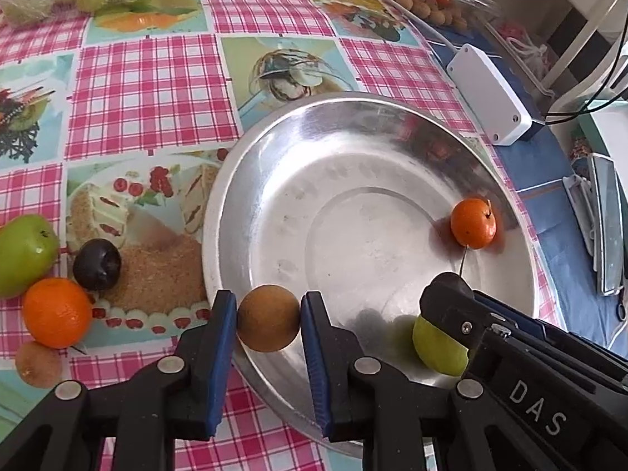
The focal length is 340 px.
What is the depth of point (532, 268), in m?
0.19
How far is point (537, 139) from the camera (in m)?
0.33
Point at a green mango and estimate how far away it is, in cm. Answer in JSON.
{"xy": [19, 254], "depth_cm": 14.1}
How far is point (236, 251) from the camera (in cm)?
18.4
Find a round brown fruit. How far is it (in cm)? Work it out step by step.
Position in the image: (269, 309)
Opposite edges: (268, 284), (268, 352)
Span in pixels = 352 − 284 = 68 px
Physical span ≈ 2.7 cm
Distance from the camera = focal length × physical span / span in pixels = 340 × 2.7 / 68 = 13.5 cm
